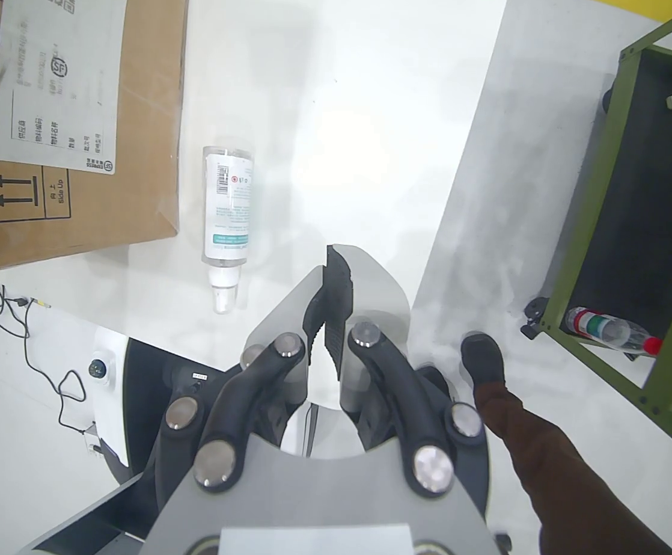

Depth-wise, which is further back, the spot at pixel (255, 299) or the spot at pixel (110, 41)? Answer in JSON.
{"value": "spot at pixel (255, 299)"}
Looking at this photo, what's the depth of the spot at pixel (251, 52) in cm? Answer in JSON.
{"value_cm": 22.8}
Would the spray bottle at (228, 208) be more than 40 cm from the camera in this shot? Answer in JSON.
{"value": false}
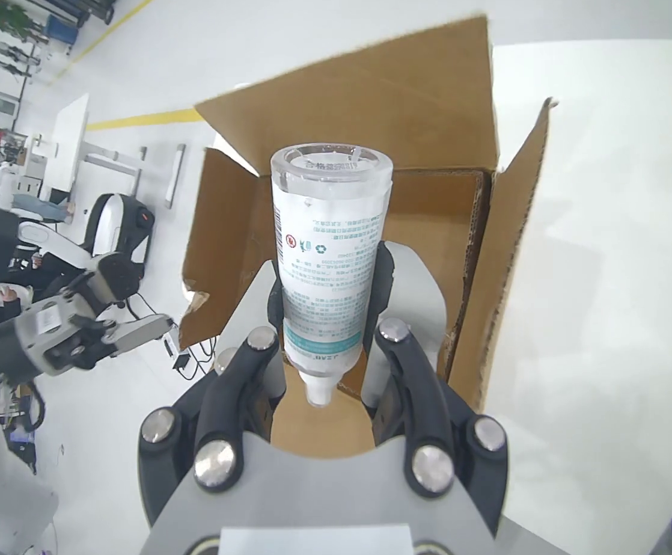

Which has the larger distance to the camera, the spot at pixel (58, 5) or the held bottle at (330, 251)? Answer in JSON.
{"value": "spot at pixel (58, 5)"}
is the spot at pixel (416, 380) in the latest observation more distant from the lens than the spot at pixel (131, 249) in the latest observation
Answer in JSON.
{"value": false}
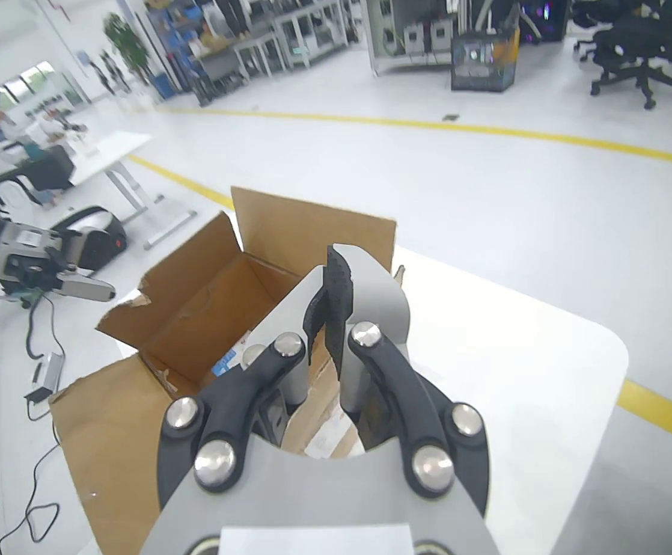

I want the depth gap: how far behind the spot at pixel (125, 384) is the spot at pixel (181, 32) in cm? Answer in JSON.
{"value_cm": 414.6}
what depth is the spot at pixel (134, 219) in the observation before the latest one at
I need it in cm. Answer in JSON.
{"value_cm": 200.7}
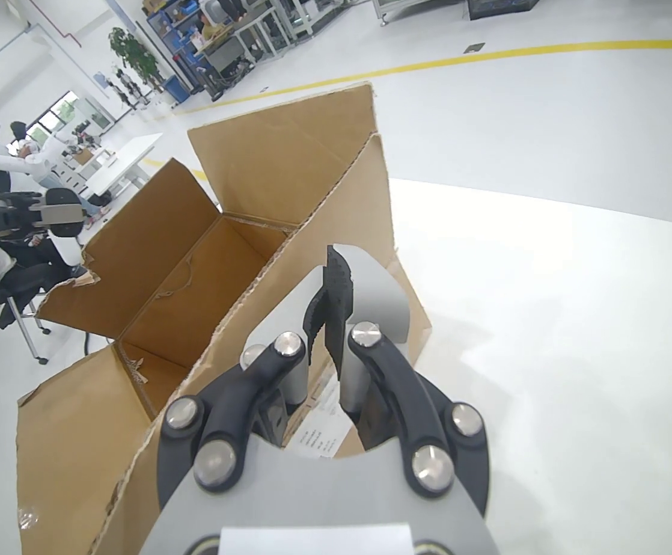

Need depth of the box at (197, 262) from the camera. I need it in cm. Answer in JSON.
{"value_cm": 42.2}
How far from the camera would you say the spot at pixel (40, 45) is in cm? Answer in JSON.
{"value_cm": 430.0}
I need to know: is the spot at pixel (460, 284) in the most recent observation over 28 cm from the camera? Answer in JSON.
{"value": true}
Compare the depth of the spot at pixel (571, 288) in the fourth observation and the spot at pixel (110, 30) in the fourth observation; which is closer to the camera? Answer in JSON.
{"value": "spot at pixel (571, 288) in the fourth observation"}
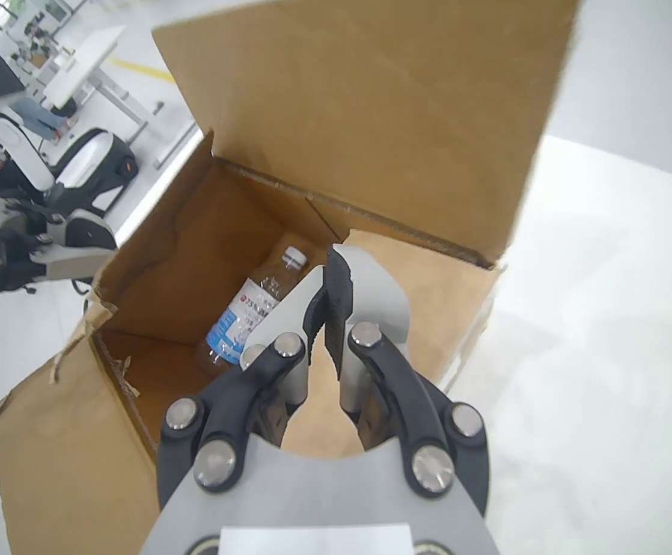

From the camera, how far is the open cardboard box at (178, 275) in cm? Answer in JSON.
{"value_cm": 34.0}
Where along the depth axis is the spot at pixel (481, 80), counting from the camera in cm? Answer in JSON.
{"value_cm": 9.8}
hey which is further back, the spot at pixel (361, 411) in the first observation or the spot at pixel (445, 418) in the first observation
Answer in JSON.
{"value": "spot at pixel (361, 411) in the first observation"}
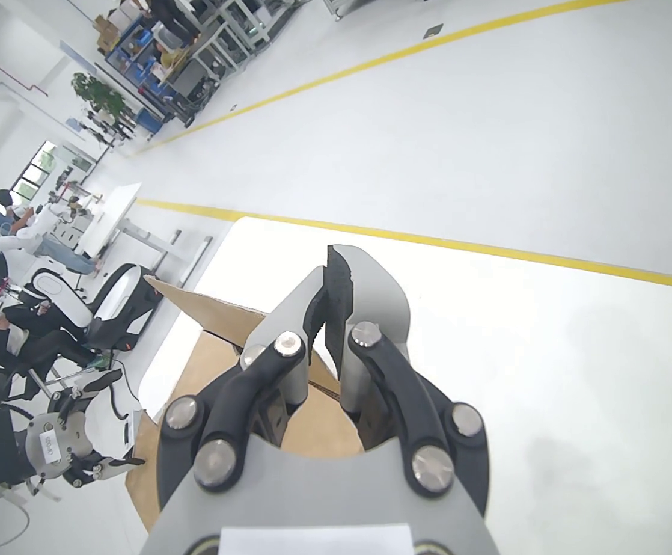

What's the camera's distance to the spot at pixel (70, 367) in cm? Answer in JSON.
{"value_cm": 233.1}
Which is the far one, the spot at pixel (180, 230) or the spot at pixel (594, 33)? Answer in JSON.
{"value": "spot at pixel (180, 230)"}
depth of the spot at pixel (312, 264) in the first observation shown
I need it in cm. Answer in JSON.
{"value_cm": 26.6}
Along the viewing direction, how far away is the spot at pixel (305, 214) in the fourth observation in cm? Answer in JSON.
{"value_cm": 29.7}
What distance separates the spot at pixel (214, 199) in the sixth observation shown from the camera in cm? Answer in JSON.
{"value_cm": 258.6}
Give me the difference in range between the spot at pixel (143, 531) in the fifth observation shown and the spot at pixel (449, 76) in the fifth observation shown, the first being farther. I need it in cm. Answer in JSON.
{"value_cm": 7.1}
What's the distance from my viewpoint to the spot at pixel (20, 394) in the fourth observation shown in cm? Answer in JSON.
{"value_cm": 196.8}
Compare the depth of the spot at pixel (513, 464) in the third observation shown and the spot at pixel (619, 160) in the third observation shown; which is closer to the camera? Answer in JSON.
{"value": "spot at pixel (513, 464) in the third observation shown"}
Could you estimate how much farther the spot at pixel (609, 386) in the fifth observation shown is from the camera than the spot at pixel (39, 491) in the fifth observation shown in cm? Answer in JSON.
{"value_cm": 3.9}
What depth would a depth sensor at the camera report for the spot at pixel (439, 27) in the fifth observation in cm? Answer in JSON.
{"value_cm": 9.4}
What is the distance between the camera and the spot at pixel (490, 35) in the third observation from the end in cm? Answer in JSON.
{"value_cm": 190.1}
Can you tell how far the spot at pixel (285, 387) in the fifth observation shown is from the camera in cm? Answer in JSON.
{"value_cm": 8.4}
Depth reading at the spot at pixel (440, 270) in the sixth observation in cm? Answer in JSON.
{"value_cm": 42.6}
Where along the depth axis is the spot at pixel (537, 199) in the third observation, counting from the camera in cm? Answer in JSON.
{"value_cm": 147.4}
